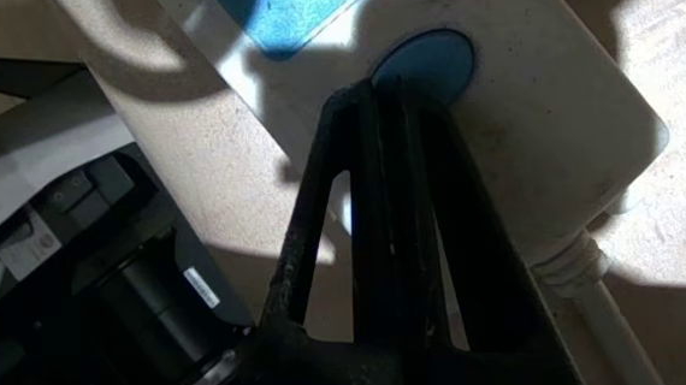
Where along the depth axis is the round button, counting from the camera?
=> 132 mm.
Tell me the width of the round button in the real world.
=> 10 mm.
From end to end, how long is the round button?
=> 14 mm.
